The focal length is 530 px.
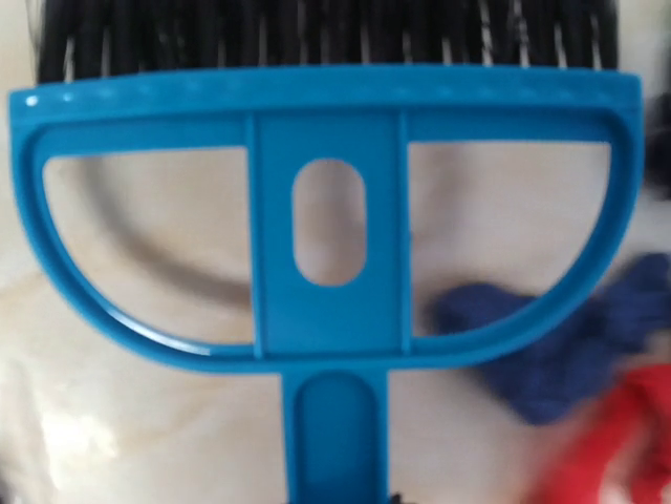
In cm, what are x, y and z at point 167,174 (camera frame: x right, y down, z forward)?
(-3.2, -1.5, 10.2)

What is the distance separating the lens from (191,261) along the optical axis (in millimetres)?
105

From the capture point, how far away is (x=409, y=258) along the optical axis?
0.081 metres

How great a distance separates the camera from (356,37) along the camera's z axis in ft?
0.255

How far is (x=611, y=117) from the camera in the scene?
0.257 feet

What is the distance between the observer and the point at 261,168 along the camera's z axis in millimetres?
81

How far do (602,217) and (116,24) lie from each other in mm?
85

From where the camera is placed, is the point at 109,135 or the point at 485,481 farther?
the point at 485,481

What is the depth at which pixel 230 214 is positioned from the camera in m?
0.105

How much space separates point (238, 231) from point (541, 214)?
68 mm

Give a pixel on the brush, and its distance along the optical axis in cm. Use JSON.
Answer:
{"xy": [327, 327], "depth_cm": 8.2}

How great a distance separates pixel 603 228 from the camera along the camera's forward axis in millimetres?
83

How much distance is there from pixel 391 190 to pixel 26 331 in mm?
78

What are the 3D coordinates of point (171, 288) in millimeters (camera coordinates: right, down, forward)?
(-32, 7, 105)

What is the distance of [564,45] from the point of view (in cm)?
7.9

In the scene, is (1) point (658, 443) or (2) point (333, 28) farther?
(1) point (658, 443)

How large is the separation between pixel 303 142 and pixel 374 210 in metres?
0.015
